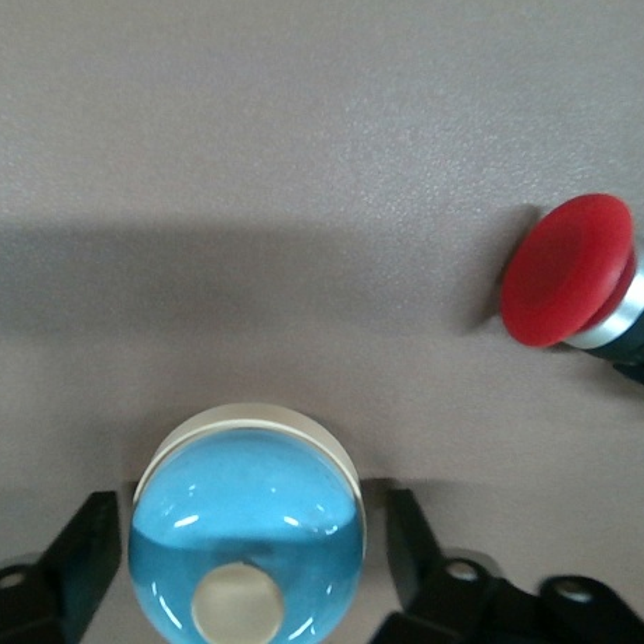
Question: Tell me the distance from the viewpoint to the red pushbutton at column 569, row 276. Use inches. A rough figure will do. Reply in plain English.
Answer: From where the picture was taken, the red pushbutton at column 569, row 276 is about 5 in away.

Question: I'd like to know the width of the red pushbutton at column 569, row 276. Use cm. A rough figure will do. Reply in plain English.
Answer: The real width of the red pushbutton at column 569, row 276 is roughly 4 cm.

